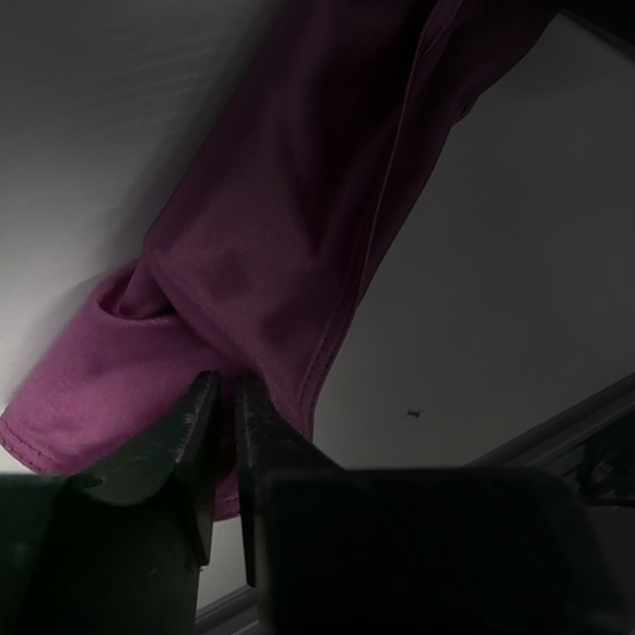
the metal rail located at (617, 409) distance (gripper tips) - 0.391 metres
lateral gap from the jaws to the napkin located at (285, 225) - 0.018 metres right
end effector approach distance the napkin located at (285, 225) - 0.049 metres
